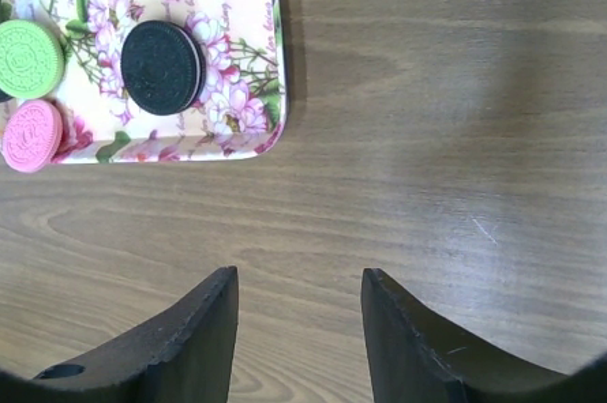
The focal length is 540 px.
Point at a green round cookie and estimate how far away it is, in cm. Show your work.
Position in the image: (23, 53)
Opposite edges: (24, 21), (24, 98)
Span in pixels = 98 - 21 = 77 px
Actual span: about 4.3 cm
Distance = focal length * actual span / span in pixels = 540 * 4.3 / 77 = 30.2 cm
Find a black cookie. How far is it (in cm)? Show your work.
Position in the image: (163, 60)
Opposite edges: (163, 22), (163, 115)
Span in pixels = 115 - 22 = 93 px
Actual span: about 4.4 cm
Distance = focal length * actual span / span in pixels = 540 * 4.4 / 93 = 25.5 cm
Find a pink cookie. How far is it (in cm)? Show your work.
Position in the image: (36, 128)
Opposite edges: (15, 169), (48, 103)
Span in pixels = sqrt((48 - 15)^2 + (169 - 103)^2) = 74 px
Actual span: about 4.4 cm
Distance = focal length * actual span / span in pixels = 540 * 4.4 / 74 = 32.1 cm
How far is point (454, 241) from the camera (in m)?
0.228
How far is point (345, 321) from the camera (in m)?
0.262
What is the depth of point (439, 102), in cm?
21.7
